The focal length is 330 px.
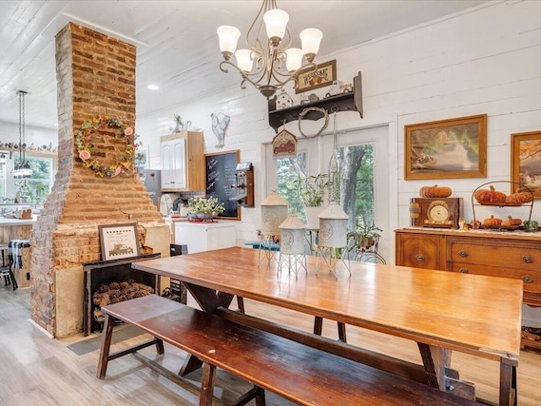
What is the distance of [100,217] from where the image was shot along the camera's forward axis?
127 inches

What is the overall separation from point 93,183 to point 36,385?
1.77m

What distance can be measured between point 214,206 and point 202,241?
69cm

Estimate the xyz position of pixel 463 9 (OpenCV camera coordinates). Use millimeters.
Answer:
(1724, -1732, 2924)

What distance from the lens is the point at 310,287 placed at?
5.19ft

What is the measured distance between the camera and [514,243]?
2433 mm

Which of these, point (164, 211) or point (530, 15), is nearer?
point (530, 15)

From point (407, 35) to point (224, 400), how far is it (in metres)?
3.56

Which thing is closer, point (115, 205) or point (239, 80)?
point (115, 205)

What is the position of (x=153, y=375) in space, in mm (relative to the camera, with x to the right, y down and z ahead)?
(-809, 1191, 2275)

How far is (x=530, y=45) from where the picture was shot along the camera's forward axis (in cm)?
270

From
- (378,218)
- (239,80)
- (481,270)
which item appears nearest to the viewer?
(481,270)

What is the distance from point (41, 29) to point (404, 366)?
4.14 metres

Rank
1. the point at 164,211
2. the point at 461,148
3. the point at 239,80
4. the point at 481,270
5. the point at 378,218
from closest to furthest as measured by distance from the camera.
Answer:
the point at 481,270
the point at 461,148
the point at 378,218
the point at 239,80
the point at 164,211

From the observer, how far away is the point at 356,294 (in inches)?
57.9

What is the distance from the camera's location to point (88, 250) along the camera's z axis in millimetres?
3101

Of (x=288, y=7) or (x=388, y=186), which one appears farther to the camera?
(x=388, y=186)

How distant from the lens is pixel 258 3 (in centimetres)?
281

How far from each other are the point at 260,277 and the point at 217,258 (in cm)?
63

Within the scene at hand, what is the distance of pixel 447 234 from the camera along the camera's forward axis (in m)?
2.71

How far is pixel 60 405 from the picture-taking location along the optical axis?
1.94 meters

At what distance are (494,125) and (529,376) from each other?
197 centimetres

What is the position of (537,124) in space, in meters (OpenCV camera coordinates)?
(2.20, -0.65, 2.69)
